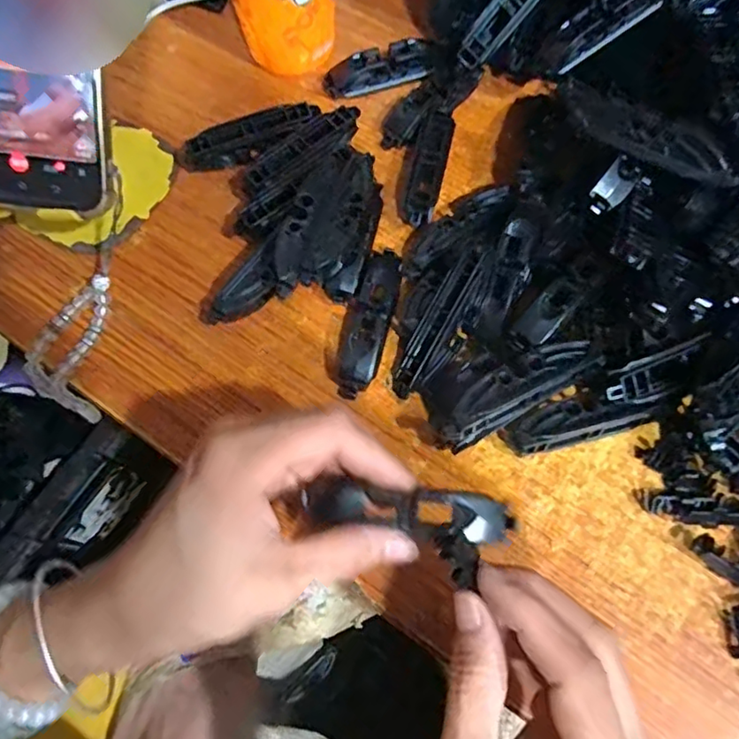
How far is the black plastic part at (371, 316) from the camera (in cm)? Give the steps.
Opposite edges: (387, 250), (344, 398)
Actual size ≈ 8.0 cm
Size in pixels = √((387 − 344)² + (398 − 250)²) = 154 px
Focal length ≈ 590 px
Depth = focal length × actual size ÷ size in pixels = 590 × 8.0 ÷ 154 = 30.6 cm
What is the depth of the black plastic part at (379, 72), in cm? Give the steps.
Opposite edges: (323, 85), (436, 53)
Actual size ≈ 7.5 cm
Size in pixels = √((436 − 323)² + (85 − 53)²) = 117 px
Depth = focal length × actual size ÷ size in pixels = 590 × 7.5 ÷ 117 = 37.8 cm
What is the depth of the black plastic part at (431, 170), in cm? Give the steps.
Opposite edges: (440, 112), (412, 227)
Actual size ≈ 6.8 cm
Size in pixels = √((440 − 412)² + (227 − 112)²) = 118 px
Depth = focal length × actual size ÷ size in pixels = 590 × 6.8 ÷ 118 = 34.0 cm
